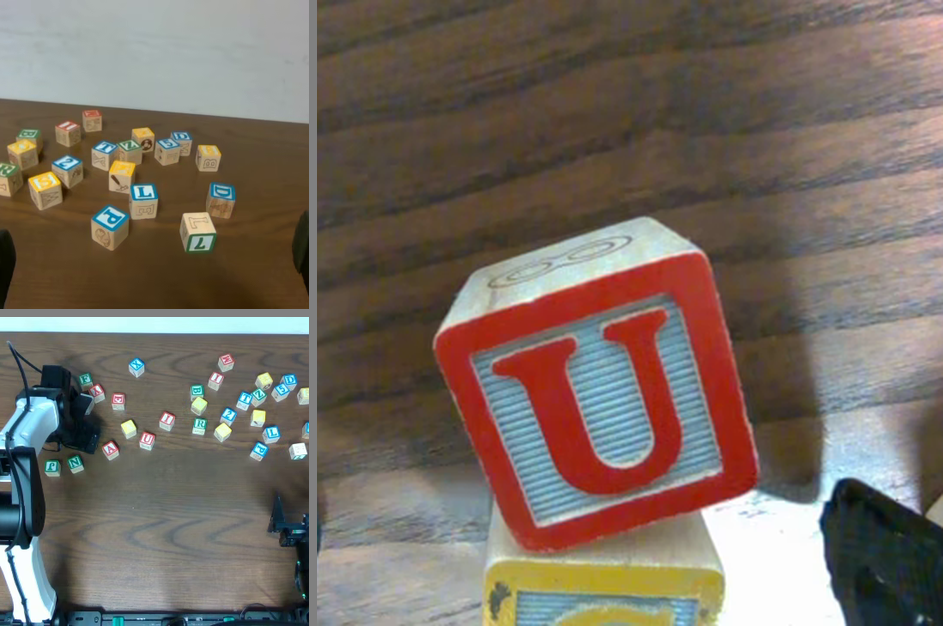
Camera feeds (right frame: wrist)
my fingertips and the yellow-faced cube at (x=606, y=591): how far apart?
It measures 0.028 meters.
